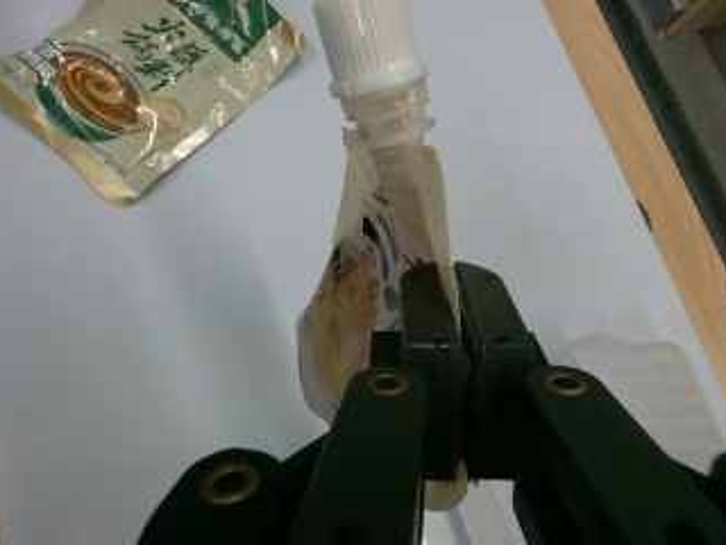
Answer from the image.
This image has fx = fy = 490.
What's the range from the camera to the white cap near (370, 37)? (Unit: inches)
About 3.4 in
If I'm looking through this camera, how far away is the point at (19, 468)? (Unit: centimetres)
About 28.2 cm
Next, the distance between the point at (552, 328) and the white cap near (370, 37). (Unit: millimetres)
About 327 mm
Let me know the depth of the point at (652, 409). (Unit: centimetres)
About 31.4 cm
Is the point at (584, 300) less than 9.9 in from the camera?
No
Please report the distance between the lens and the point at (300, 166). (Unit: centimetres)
About 35.8 cm
